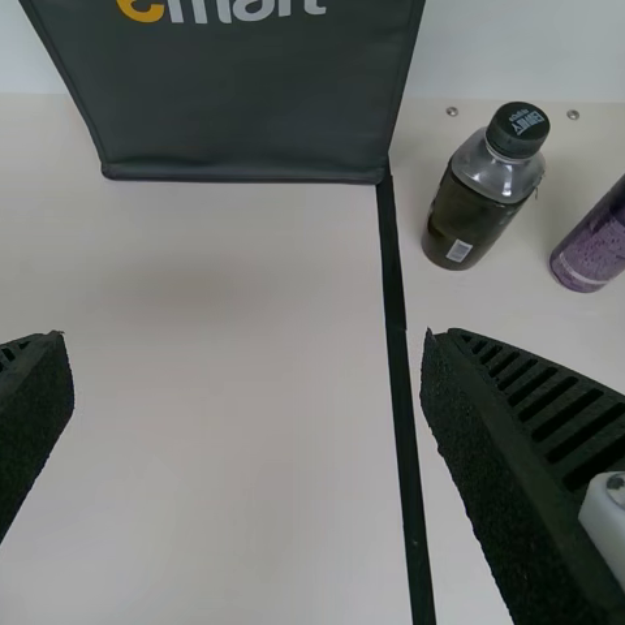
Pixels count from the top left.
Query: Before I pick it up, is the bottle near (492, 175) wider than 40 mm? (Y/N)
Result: Y.
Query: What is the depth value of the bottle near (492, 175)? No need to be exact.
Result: About 385 mm.
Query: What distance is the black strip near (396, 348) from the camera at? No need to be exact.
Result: About 465 mm.
